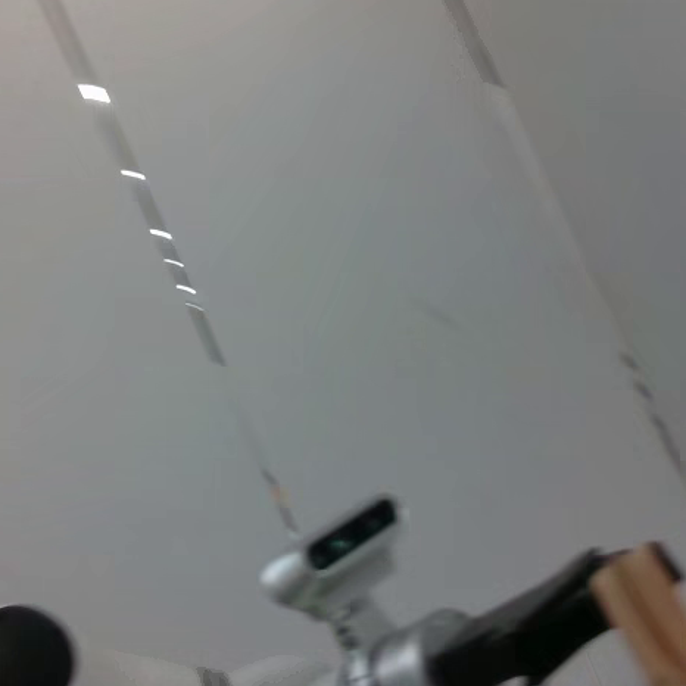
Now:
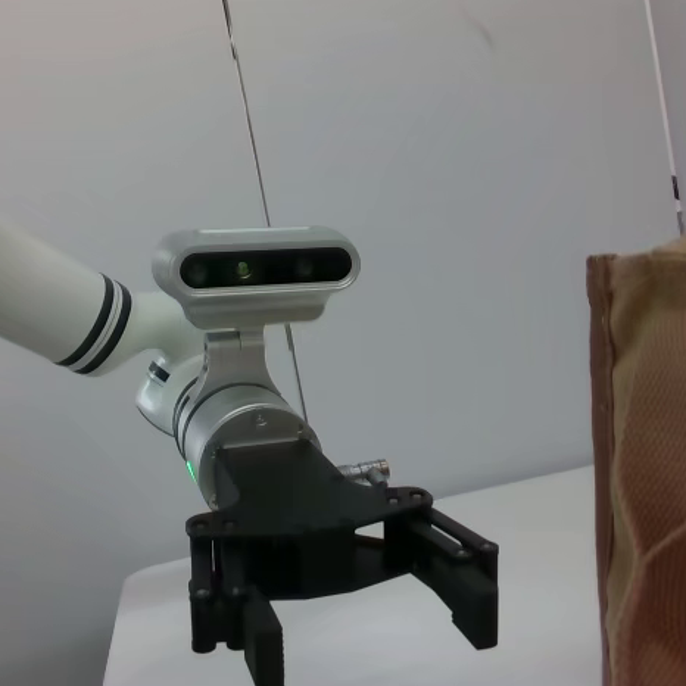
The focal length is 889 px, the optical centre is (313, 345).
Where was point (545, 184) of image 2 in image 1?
[513, 427]
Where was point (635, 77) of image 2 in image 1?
[567, 315]
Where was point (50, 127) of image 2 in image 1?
[61, 490]
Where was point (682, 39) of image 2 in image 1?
[599, 277]
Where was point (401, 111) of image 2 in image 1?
[367, 395]
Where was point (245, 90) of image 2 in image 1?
[226, 412]
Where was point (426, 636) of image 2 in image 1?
out of view
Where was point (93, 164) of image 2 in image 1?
[104, 512]
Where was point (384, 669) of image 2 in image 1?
out of view
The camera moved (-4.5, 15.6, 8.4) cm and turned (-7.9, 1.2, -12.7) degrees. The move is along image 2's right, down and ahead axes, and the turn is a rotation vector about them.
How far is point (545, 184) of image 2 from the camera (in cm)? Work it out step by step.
In image 1: (513, 427)
Lens distortion: small
Corrected for the turn = (513, 427) rotated by (7.9, -1.2, 12.7) degrees = (483, 345)
Shift in y = 345 − 184 = 161 px
Pixels from centre = 345 − 345 = 0 px
Depth = (focal length × move down − pixels from centre × move ahead) / shift = (889 × 15.6 − 0 × 8.4) / 161 = (13868.4 − 0) / 161 = 13868.4 / 161 = 86.1 cm
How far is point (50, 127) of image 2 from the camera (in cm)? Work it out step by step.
In image 1: (61, 490)
Lens distortion: small
Corrected for the turn = (61, 490) rotated by (7.9, -1.2, 12.7) degrees = (31, 307)
Shift in y = 307 − 127 = 180 px
Pixels from centre = 307 − 345 = -38 px
Depth = (focal length × move down − pixels from centre × move ahead) / shift = (889 × 15.6 − (-38) × 8.4) / 180 = (13868.4 − (-319.2)) / 180 = 14187.6 / 180 = 78.8 cm
